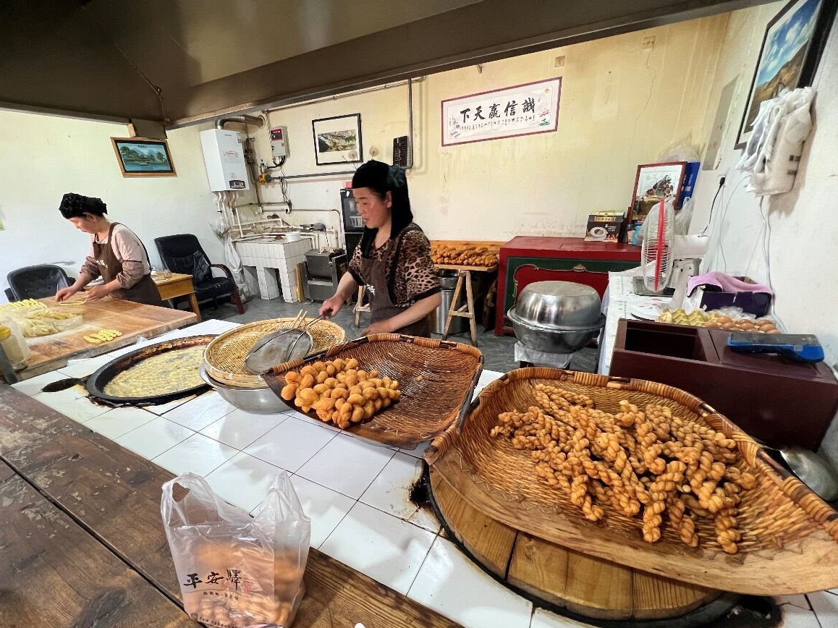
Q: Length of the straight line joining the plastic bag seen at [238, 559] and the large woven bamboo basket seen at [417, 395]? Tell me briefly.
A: About 0.522 metres apart.
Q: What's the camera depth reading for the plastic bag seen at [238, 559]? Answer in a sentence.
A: The plastic bag seen at [238, 559] sits about 0.689 metres away.
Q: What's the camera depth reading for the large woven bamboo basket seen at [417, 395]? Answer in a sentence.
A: I'd say 1.040 metres.
